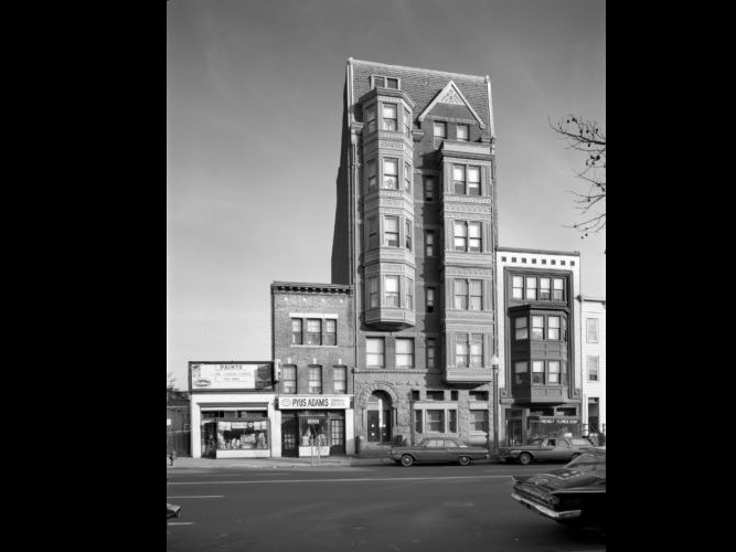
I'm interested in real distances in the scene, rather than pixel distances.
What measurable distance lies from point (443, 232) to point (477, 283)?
306cm

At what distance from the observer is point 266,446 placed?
28493mm

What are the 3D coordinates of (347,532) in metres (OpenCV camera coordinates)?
(-0.34, 4.19, 10.30)

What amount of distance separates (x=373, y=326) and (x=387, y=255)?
3480mm

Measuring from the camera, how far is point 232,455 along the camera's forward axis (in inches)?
1107

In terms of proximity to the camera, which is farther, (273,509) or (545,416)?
(545,416)

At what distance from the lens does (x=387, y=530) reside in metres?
10.5

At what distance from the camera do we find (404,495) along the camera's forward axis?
47.8ft

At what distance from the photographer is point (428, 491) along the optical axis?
49.8 ft

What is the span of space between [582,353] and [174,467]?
2180 centimetres

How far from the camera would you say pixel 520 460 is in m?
23.6

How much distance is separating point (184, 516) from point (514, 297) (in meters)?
24.0

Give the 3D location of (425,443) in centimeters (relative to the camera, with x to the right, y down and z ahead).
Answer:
(217, 632, 2377)

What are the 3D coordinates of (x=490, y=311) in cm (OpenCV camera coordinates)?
(609, 178, 3119)

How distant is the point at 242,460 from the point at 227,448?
1593 mm

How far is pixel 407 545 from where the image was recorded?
9.34 metres

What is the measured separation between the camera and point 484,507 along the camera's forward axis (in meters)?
12.8

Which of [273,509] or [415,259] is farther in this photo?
[415,259]

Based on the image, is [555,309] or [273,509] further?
[555,309]

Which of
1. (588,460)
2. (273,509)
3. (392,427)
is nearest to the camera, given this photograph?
(588,460)

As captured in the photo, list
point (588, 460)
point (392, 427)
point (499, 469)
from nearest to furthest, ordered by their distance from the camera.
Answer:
1. point (588, 460)
2. point (499, 469)
3. point (392, 427)

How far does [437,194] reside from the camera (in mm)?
31831

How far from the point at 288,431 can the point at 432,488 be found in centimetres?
1431
